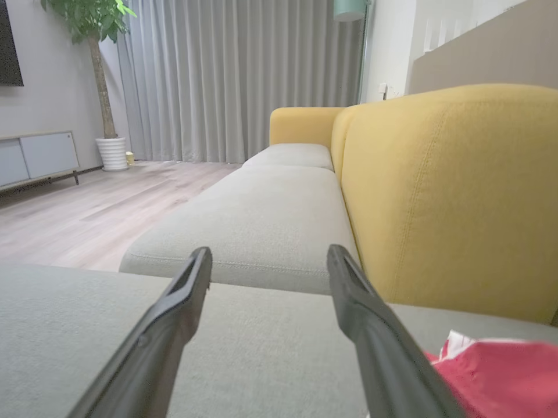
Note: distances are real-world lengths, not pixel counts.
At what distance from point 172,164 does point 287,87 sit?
5.850 feet

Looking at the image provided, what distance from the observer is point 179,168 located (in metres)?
3.513

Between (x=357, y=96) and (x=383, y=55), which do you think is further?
(x=357, y=96)

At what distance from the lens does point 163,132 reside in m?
3.938

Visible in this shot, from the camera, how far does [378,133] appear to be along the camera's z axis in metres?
0.726

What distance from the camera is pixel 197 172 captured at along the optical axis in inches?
129.99

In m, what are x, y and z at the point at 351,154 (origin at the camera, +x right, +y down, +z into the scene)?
(0.281, -0.209, 1.141)

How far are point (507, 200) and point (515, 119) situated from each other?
11.3 centimetres

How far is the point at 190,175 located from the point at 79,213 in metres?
1.400

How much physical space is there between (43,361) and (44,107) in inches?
127.77

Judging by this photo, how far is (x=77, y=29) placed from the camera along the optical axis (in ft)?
9.319

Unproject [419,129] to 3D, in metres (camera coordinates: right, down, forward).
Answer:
(0.228, -0.130, 0.486)

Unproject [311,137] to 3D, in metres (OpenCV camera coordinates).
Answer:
(0.307, -0.682, 2.837)

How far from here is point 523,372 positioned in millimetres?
208

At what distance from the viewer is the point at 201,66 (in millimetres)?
3636

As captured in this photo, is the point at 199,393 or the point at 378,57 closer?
the point at 199,393

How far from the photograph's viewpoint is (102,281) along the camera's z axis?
18.00 inches

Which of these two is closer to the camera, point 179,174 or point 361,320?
point 361,320

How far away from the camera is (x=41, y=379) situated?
0.255 m

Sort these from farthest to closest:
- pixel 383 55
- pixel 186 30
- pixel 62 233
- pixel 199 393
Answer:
1. pixel 186 30
2. pixel 383 55
3. pixel 62 233
4. pixel 199 393

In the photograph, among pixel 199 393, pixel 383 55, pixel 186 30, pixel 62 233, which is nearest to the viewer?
pixel 199 393

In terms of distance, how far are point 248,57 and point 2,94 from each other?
2.478 m

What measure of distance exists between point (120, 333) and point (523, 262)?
599 mm
